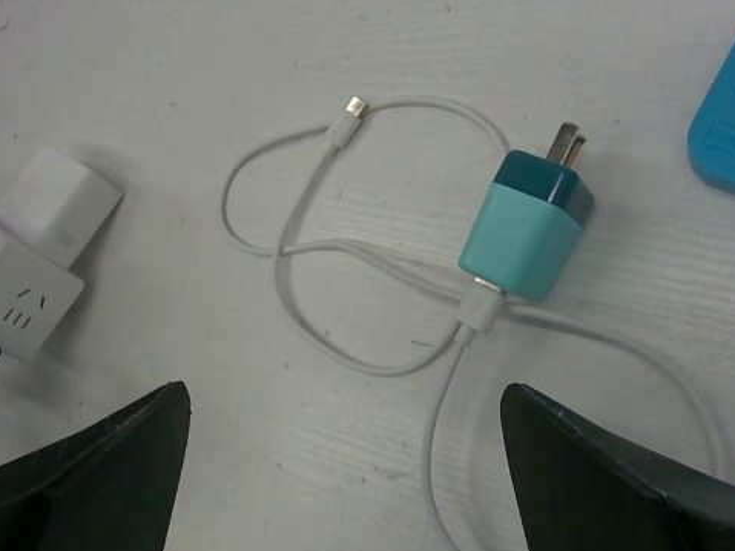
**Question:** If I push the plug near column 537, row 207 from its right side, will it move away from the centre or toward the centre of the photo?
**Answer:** toward the centre

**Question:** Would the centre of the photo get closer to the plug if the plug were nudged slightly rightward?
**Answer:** no

